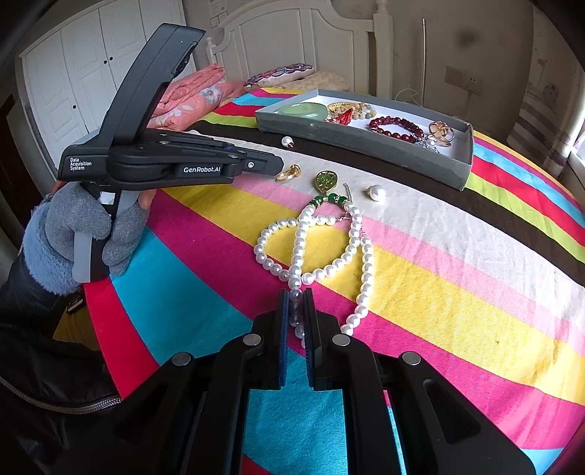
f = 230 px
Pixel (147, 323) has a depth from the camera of 12.8 centimeters.
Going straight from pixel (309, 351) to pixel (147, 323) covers 12.3 centimeters.
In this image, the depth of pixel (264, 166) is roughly 18.2 centimeters.
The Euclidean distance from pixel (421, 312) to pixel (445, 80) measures 109.1 centimeters.
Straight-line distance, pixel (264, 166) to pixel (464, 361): 20.4 centimeters.
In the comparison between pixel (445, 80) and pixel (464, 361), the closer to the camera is pixel (464, 361).
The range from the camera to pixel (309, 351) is 7.7 centimeters.
